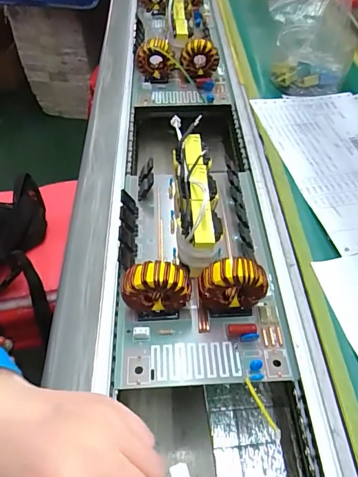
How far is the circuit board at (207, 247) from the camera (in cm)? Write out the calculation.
Edges: (187, 107), (200, 385)
Real span ≈ 23.7 cm
Apparent span = √((200 − 187)² + (385 − 107)²) = 278 px
Focal length ≈ 400 px
Distance = focal length × real span ÷ apparent span = 400 × 23.7 ÷ 278 = 34.1 cm
